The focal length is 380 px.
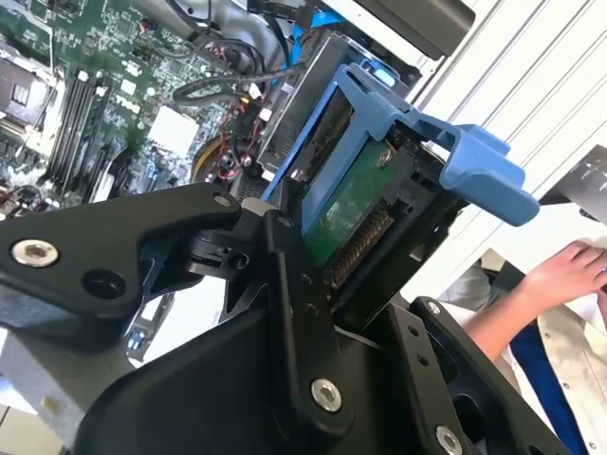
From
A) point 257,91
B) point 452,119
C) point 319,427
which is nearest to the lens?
point 319,427

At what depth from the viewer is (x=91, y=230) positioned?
0.245 ft

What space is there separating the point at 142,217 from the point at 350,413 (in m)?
0.060

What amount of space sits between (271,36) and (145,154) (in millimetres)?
196

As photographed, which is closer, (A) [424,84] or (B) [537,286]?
(A) [424,84]

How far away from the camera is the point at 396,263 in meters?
0.099

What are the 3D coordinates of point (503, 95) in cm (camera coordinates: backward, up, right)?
(-42.2, 14.8, 22.8)

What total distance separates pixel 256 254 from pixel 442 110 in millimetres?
396

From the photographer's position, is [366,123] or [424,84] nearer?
[366,123]

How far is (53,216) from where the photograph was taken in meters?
0.073

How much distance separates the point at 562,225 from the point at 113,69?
68.8 cm

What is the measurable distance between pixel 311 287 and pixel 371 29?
0.211m

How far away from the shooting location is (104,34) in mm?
378

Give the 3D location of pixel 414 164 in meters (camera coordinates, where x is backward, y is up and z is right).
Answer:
(-0.091, 0.015, 0.027)

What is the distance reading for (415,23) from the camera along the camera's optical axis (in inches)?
9.40

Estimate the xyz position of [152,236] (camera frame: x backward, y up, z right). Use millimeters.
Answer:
(-83, -2, -33)

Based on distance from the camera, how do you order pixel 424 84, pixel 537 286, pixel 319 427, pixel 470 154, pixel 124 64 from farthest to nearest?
pixel 537 286 → pixel 124 64 → pixel 424 84 → pixel 470 154 → pixel 319 427

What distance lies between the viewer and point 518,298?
68.0 centimetres

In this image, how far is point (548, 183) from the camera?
480 mm

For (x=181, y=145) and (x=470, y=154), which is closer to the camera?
(x=470, y=154)

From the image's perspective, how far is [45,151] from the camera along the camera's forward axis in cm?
43.8

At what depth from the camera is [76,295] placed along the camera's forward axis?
0.062 m

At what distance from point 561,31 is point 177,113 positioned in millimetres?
415
